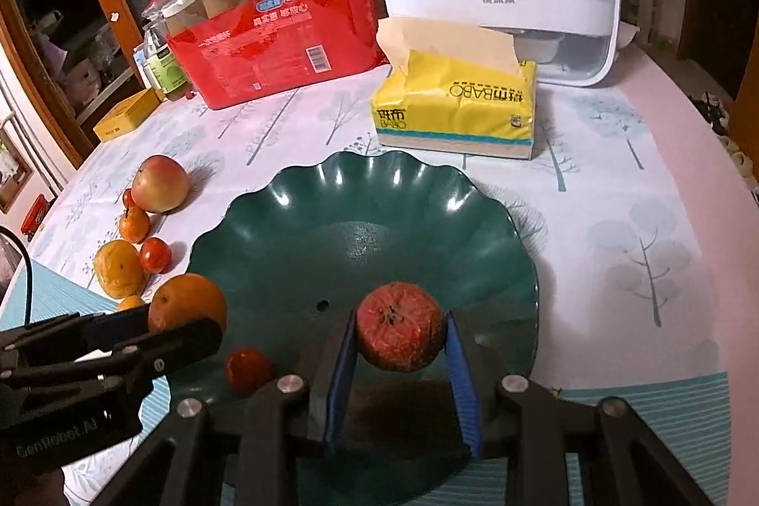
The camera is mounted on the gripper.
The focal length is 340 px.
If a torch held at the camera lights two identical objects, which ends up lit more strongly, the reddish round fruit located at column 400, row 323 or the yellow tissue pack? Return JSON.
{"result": "the reddish round fruit"}

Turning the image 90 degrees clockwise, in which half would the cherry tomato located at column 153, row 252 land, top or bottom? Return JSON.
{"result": "top"}

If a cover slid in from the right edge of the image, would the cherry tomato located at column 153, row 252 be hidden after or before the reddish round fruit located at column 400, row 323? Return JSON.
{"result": "after"}

